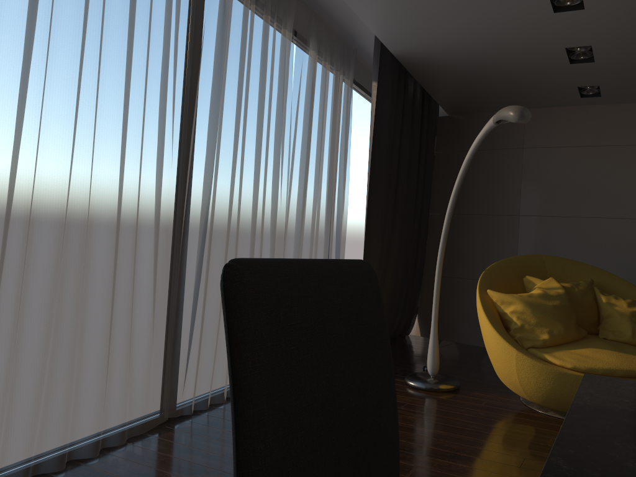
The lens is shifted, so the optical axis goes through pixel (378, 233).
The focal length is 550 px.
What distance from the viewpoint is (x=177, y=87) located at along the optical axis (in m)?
2.76

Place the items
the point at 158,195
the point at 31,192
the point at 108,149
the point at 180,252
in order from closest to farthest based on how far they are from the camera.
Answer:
1. the point at 31,192
2. the point at 108,149
3. the point at 158,195
4. the point at 180,252

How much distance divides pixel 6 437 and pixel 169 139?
1.43m

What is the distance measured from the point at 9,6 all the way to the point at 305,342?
1.99m

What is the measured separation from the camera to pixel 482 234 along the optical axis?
5817 mm

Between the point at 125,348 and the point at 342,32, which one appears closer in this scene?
the point at 125,348

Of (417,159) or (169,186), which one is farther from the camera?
(417,159)

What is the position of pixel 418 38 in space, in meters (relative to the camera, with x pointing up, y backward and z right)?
(1.40, -3.94, 0.29)

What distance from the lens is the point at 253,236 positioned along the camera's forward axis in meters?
3.40

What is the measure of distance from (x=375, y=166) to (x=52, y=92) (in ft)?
8.82

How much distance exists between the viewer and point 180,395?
2.86 metres

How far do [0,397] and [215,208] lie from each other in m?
1.45

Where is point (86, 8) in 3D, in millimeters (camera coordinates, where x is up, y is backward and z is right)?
(891, -2166, -1154)

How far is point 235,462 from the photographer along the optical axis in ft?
1.86

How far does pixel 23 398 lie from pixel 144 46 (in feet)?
5.15

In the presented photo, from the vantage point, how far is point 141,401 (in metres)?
2.61

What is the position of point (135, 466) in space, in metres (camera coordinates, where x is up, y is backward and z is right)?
(-0.98, -2.29, -1.02)

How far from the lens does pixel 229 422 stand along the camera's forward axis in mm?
2924

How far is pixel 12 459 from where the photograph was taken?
2023mm

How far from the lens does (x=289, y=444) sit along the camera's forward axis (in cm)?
61

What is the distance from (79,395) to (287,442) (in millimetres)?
2113

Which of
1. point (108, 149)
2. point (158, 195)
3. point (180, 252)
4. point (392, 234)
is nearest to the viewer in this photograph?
point (108, 149)
